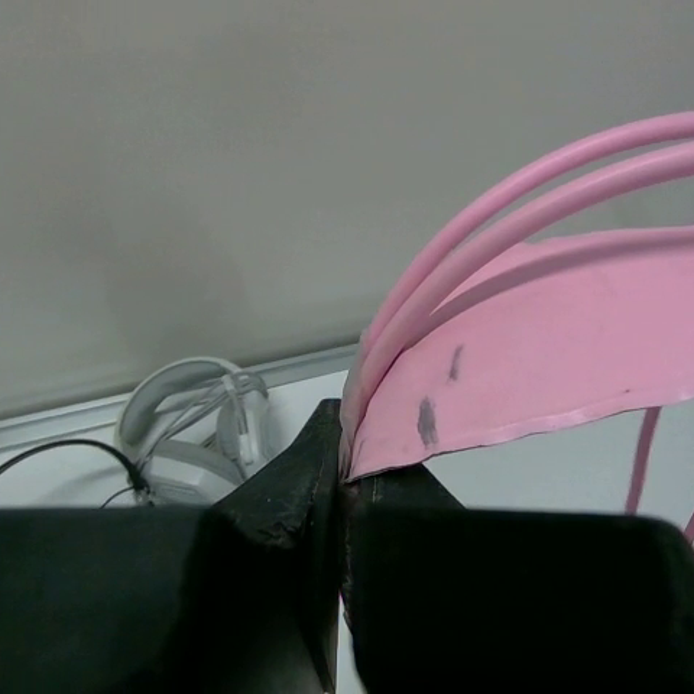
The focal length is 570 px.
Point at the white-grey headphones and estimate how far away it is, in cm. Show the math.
Pixel: (201, 386)
Edges: (140, 471), (262, 380)
Size in pixels = √((262 − 140)² + (471 − 380)²) = 152 px
Real size ≈ 16.8 cm
Distance from the camera = focal length × real size ÷ size in pixels = 570 × 16.8 ÷ 152 = 63.0 cm
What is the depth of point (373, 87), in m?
0.53
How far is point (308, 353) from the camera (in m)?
0.82
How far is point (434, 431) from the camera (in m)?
0.10
